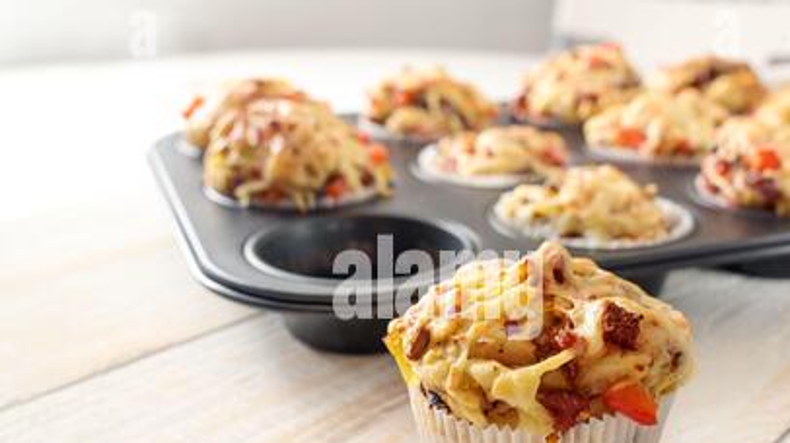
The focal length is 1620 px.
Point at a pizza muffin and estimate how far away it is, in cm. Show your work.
Position in the image: (541, 383)
Edges: (386, 340), (662, 422)
Apparent size = sqrt((662 - 386)^2 + (422 - 340)^2) = 288 px
Real size: about 7.2 cm
Distance = focal length * real size / apparent size = 1620 * 7.2 / 288 = 40.5 cm
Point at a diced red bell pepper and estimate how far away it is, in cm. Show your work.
Position in the image: (631, 403)
Edges: (606, 391), (656, 414)
Apparent size = sqrt((656 - 606)^2 + (414 - 391)^2) = 55 px
Real size: about 1.4 cm
Distance = focal length * real size / apparent size = 1620 * 1.4 / 55 = 41.2 cm
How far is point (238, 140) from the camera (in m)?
0.582
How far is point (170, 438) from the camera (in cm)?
45.2
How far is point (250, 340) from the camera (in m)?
0.520
